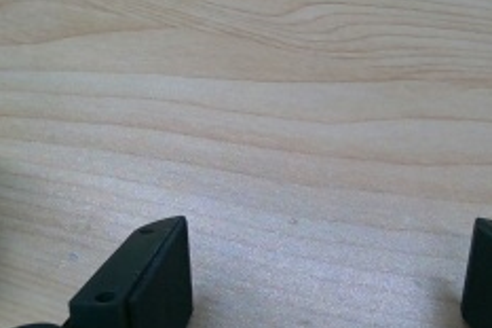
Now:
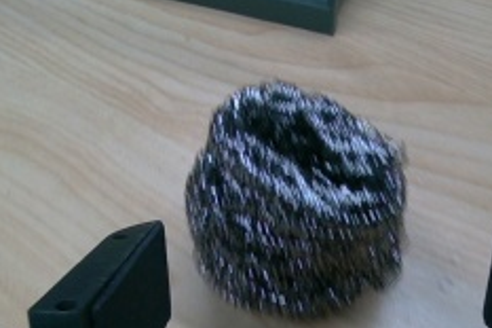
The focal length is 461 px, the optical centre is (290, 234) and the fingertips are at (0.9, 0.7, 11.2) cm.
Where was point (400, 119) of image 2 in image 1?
[39, 64]
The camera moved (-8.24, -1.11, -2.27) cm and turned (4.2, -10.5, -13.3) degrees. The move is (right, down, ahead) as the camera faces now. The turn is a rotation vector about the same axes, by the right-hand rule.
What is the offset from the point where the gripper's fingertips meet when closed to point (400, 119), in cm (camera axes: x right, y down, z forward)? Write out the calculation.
In image 1: (39, 64)
Lens distortion: small
With the camera's turn undone = (39, 64) rotated by (-4.2, 10.5, 13.3) degrees = (180, 73)
Parallax in x = 180 - 400 = -220 px
Pixels from centre = 180 - 290 = -110 px
Depth = (focal length * move right - pixels from centre * move ahead) / parallax = (461 * (-8.24) - (-110) * (-2.27)) / (-220) = (-3798.64 - 249.7) / (-220) = -4048.34 / (-220) = 18.4 cm
Right of the camera = (x - centre x) * depth / focal length = (400 - 290) * 18.4 / 461 = 4.4 cm
Down from the camera = (y - centre y) * depth / focal length = (119 - 234) * 18.4 / 461 = -4.6 cm
From the fingertips = (right, down, depth) - fingertips = (4.4, -4.6, 18.4) - (0.9, 0.7, 11.2) = (3.5, -5.3, 7.2) cm
Between the fingers? no
